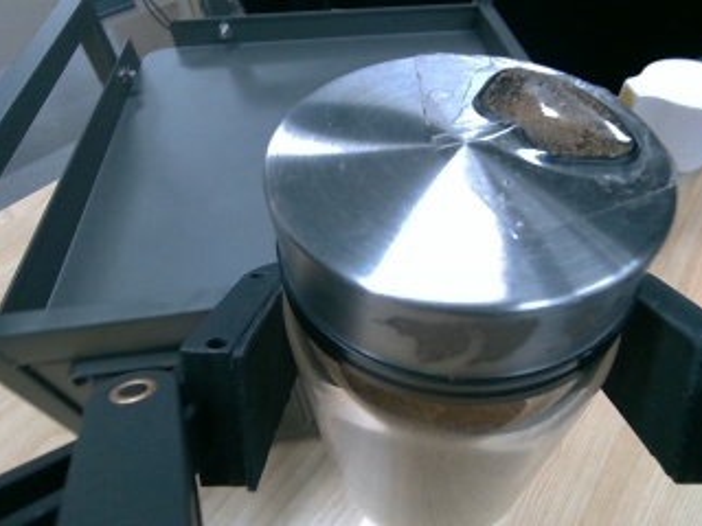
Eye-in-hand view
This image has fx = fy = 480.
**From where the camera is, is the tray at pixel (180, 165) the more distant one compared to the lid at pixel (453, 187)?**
Yep.

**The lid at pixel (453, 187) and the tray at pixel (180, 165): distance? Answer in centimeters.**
21.8 cm.

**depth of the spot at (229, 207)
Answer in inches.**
9.0 in.

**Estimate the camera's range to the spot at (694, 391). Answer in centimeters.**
6.3 cm.

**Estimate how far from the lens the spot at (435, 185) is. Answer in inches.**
2.4 in.

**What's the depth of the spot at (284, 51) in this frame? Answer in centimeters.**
32.4 cm.

